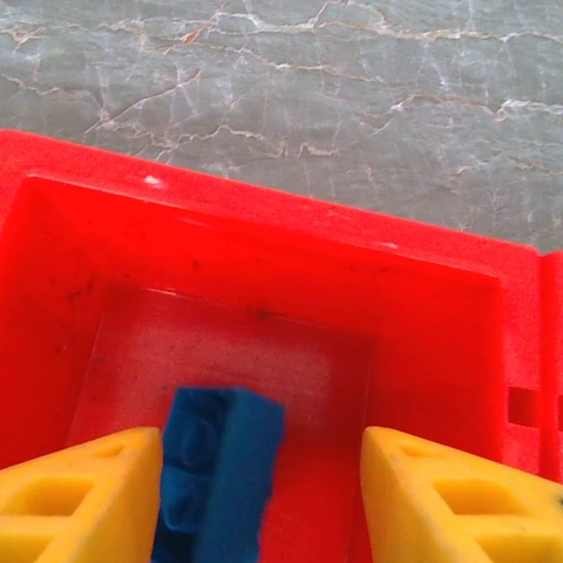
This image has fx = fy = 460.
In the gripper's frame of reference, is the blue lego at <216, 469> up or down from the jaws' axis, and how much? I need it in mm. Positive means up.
-25
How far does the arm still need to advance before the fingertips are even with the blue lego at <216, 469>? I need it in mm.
17
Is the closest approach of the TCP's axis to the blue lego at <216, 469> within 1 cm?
Nope
